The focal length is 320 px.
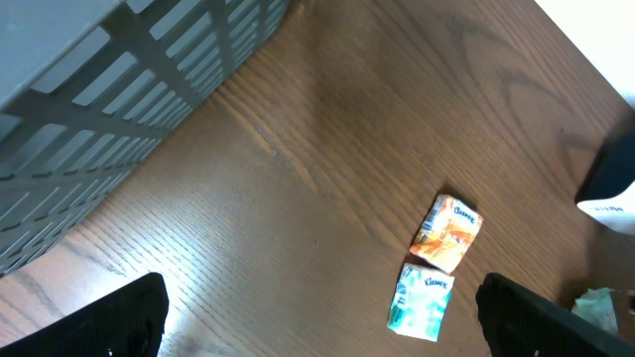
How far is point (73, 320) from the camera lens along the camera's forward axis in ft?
0.223

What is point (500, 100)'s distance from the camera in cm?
38.6

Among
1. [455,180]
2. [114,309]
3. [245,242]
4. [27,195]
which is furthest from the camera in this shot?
[455,180]

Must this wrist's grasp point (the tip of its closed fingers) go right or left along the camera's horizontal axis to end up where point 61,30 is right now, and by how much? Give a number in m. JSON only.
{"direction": "left", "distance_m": 0.069}

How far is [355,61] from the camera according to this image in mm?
352

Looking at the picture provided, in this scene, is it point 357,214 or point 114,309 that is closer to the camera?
point 114,309

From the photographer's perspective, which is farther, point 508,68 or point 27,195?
point 508,68

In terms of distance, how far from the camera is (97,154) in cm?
17.3

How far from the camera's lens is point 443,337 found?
0.378m

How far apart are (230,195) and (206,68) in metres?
0.147

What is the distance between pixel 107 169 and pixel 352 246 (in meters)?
0.243

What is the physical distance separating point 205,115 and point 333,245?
19.1cm

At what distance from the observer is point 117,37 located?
10.4cm

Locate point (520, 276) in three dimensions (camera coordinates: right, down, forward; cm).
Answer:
(25.0, 12.0, 39.6)

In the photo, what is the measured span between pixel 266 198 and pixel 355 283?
136mm

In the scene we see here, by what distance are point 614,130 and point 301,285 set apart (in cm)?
44.9

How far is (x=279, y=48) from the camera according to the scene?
1.105 feet

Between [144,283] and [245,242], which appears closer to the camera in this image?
[144,283]

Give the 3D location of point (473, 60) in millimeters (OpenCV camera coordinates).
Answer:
(183, -140, 378)

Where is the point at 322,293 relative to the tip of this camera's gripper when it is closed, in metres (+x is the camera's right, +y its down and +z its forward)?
(0.006, 0.091, 0.256)

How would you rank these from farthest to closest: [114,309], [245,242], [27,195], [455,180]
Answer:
[455,180] > [245,242] > [27,195] > [114,309]

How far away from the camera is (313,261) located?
34.8 cm

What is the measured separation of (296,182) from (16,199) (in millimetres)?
232

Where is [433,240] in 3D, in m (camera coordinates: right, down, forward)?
(0.122, 0.065, 0.342)

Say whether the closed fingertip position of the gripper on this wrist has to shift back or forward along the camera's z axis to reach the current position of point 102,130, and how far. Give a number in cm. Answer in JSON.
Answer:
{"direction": "forward", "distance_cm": 5.7}

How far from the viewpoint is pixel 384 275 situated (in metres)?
0.363

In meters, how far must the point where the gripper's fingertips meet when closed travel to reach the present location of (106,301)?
0.053
